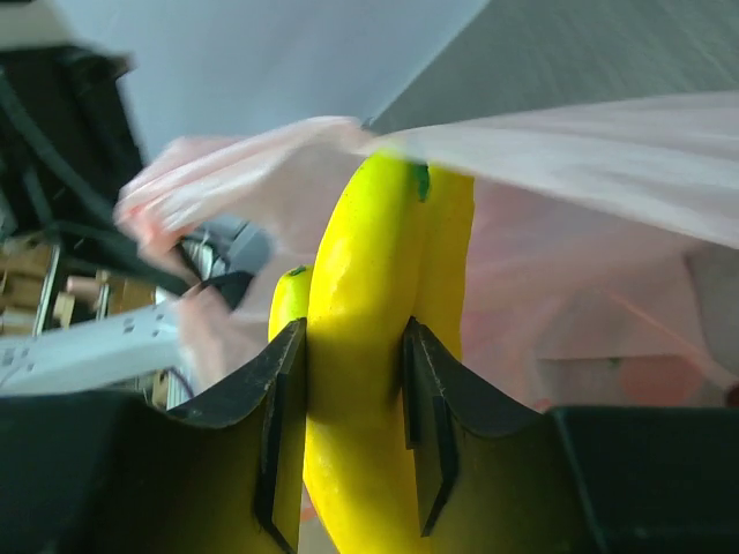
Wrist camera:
Input: Work out how far point [38, 182] is from the camera's viewpoint. Give it in cm.
Output: 21.5 centimeters.
Input: Is there a banana in this image? Return a boolean.
Output: True
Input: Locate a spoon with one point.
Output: I don't see the spoon anywhere in the frame.
